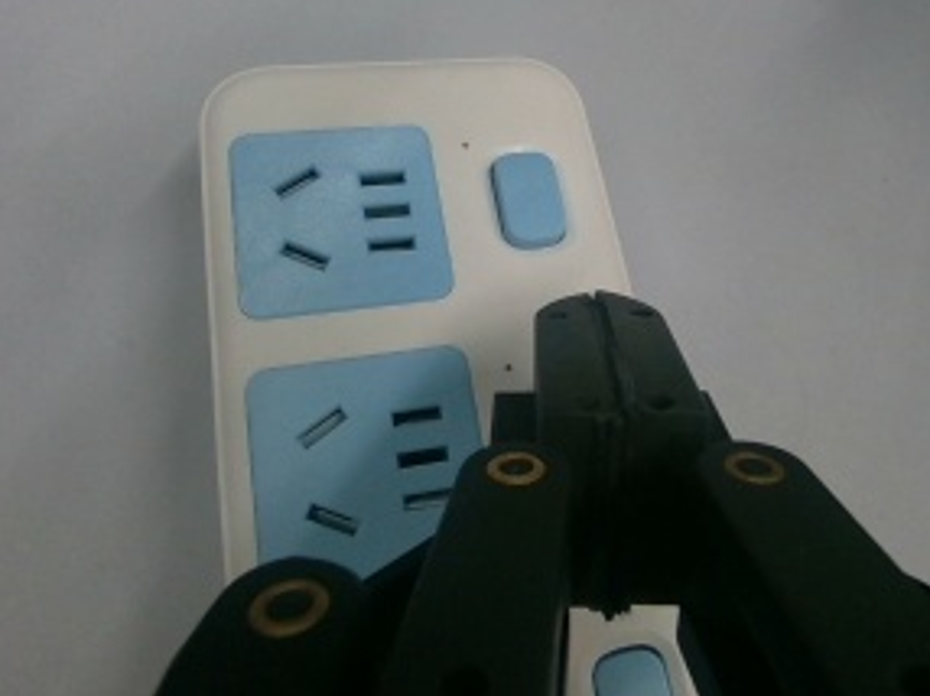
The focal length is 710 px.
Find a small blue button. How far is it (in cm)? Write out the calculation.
Pixel: (528, 203)
Edges: (499, 206), (557, 194)
Apparent span = √((557 − 499)² + (206 − 194)²) = 59 px
True span ≈ 1.1 cm
Depth = focal length × true span ÷ apparent span = 710 × 1.1 ÷ 59 = 13.2 cm
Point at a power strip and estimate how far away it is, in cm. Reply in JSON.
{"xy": [408, 219], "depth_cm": 12.3}
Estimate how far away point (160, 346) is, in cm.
13.6
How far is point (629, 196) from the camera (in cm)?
16.7
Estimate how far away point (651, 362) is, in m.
0.084
